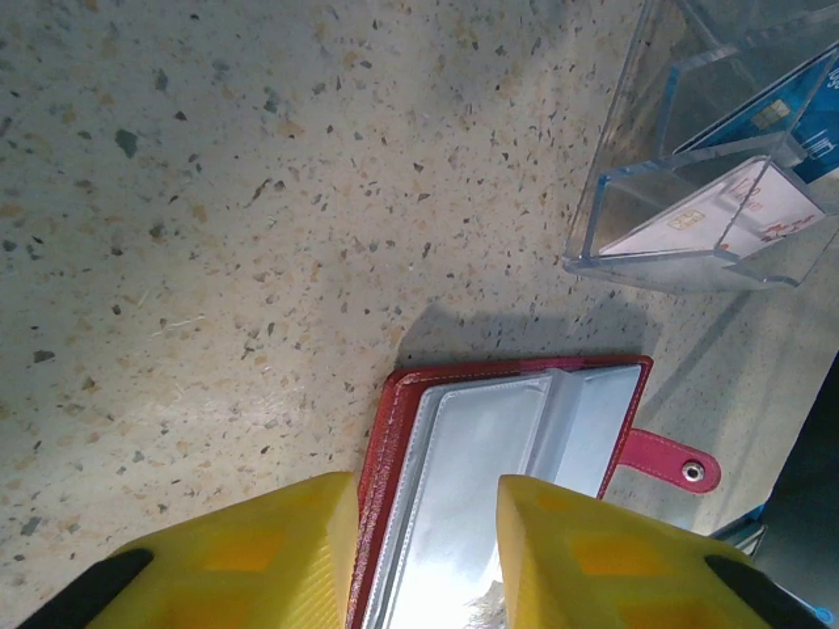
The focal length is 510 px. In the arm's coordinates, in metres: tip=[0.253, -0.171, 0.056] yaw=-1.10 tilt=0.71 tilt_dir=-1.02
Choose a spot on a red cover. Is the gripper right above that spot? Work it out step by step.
Red cover: pixel (407, 385)
Going straight down, the gripper lands at: (303, 393)
Error right in the picture: about 0.025 m
Error up in the picture: about -0.005 m
Picture right, in the arm's axes = (cos(yaw), sin(yaw)) = (cos(-1.10), sin(-1.10)) = (0.454, -0.891)
Picture up, in the arm's axes = (-sin(yaw), cos(yaw)) = (0.891, 0.454)
Move = error right * picture right + error up * picture up = 0.025 * (0.454, -0.891) + (-0.005) * (0.891, 0.454) = (0.007, -0.025) m
Target = tip + move = (0.253, -0.171) + (0.007, -0.025) = (0.260, -0.196) m
Distance to move = sqrt(0.007^2 + (-0.025)^2) = 0.026 m
Lined up (within 0.02 m)? 0.026 >= 0.02, so no
